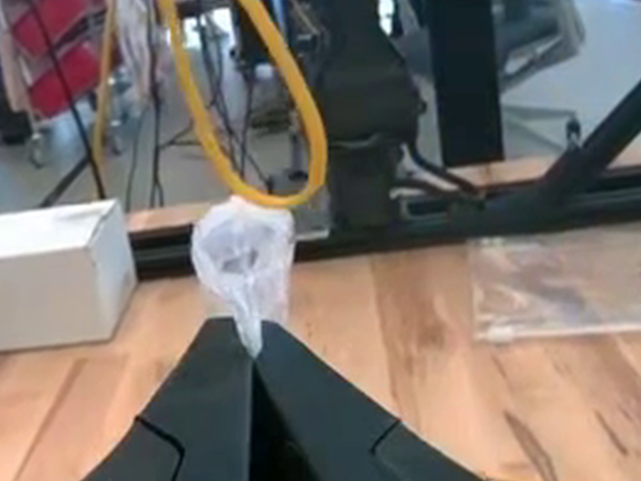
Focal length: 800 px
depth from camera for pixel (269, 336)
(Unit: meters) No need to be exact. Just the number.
0.10
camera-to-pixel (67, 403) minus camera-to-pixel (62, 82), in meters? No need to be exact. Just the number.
-2.89
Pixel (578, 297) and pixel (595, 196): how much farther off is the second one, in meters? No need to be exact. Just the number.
0.11
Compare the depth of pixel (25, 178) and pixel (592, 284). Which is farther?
pixel (25, 178)
